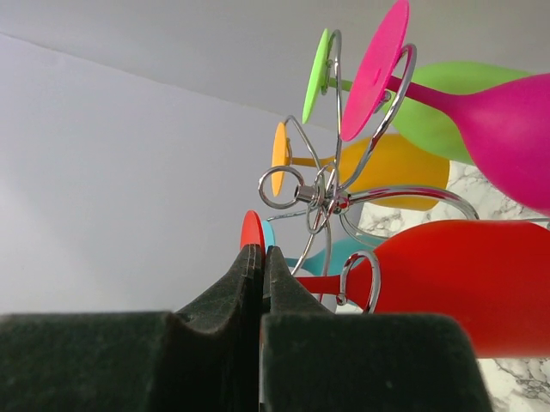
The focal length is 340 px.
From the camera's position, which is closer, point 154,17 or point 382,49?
point 382,49

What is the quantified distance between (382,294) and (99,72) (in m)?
0.82

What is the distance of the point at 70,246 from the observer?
0.76 m

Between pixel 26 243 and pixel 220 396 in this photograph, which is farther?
pixel 26 243

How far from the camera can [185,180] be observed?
31.88 inches

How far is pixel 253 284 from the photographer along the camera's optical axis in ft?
0.32

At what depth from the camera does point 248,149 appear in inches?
33.03

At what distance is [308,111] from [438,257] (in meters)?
0.17

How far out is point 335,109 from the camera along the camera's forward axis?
721 mm

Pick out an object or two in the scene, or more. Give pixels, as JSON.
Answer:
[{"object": "red wine glass", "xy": [464, 283]}]

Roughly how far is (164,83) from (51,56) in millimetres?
240

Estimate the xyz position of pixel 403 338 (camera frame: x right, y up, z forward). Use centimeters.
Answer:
(1.2, -1.2, 3.1)

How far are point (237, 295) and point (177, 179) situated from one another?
760 mm

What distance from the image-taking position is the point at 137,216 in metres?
0.79

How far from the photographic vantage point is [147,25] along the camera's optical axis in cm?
51.9

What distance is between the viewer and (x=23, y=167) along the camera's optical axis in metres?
0.73

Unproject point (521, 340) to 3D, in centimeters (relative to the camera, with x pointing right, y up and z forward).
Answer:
(12.1, -6.6, 16.6)

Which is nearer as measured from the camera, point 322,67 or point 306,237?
point 322,67
